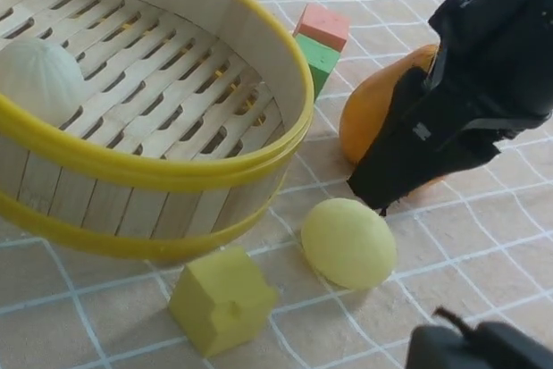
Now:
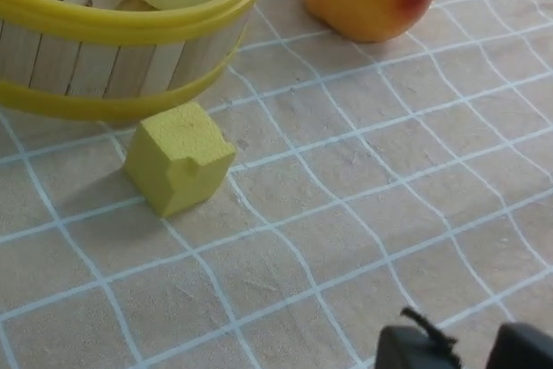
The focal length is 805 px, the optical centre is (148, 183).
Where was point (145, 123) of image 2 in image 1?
[191, 266]
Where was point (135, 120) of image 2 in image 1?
[180, 260]
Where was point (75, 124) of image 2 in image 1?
[122, 263]
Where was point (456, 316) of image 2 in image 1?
out of view
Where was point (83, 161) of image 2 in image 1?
[129, 299]
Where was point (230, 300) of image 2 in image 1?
out of view
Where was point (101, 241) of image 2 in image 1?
out of view
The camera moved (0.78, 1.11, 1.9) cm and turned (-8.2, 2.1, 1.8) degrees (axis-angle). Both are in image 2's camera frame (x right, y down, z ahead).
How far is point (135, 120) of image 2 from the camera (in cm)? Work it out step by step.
Same point in image 1: (180, 260)
Lens distortion: small
Corrected for the turn = (180, 260) rotated by (8.2, -2.1, -1.8) degrees = (151, 144)
Disparity in y = 144 - 120 = 24 px
Pixels from centre = 144 - 183 = -39 px
Depth = (focal length * move down - pixels from centre * move ahead) / disparity = (805 * 1.11 - (-39) * 1.9) / 24 = (893.55 - (-74.1)) / 24 = 967.65 / 24 = 40.3 cm
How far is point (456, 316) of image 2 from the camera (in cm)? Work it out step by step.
Same point in image 1: out of view, so can't triangulate
Estimated depth: about 38.9 cm
